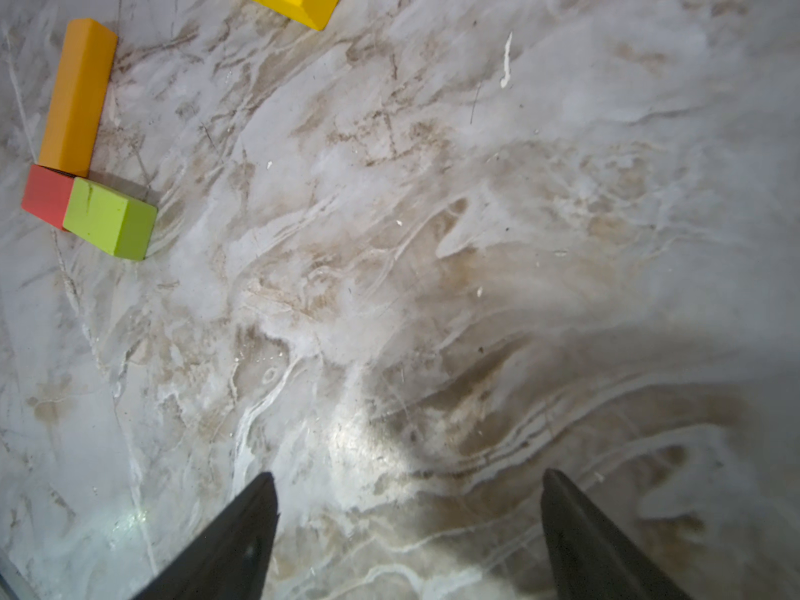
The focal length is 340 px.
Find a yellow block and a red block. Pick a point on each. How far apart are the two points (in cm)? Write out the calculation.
Yellow block: at (89, 38), depth ≈ 20.9 cm
Red block: at (49, 184), depth ≈ 21.2 cm
Offset in the image plane ≈ 8.8 cm
Depth offset = 21.2 - 20.9 = 0.3 cm
Distance = √(offset in the image plane² + depth offset²) = √(8.8² + 0.3²) = 8.8 cm
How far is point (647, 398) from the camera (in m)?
0.095
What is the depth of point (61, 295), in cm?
22.5
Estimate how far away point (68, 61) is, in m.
0.213
